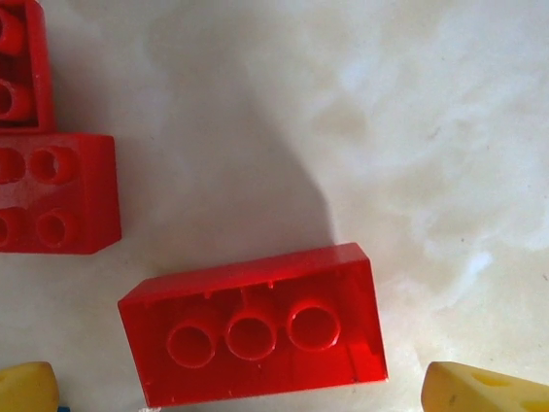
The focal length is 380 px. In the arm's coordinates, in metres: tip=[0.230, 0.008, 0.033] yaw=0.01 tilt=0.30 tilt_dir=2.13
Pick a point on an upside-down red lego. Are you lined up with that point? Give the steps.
Upside-down red lego: pixel (253, 323)
Spot straight below the gripper: (244, 367)
Error right in the image ~ 0.001 m
Error up in the image ~ 0.012 m
Image right, in the arm's axes = (cos(yaw), sin(yaw)) = (cos(0.01), sin(0.01)) = (1.000, 0.010)
Image up, in the arm's axes = (-sin(yaw), cos(yaw)) = (-0.010, 1.000)
Move = error right * image right + error up * image up = 0.001 * (1.000, 0.010) + 0.012 * (-0.010, 1.000) = (0.001, 0.012) m
Target = tip + move = (0.230, 0.008) + (0.001, 0.012) = (0.231, 0.020) m
Distance to move = sqrt(0.001**2 + 0.012**2) = 0.012 m
Lined up (within 0.02 m)? 0.012 < 0.02, so yes
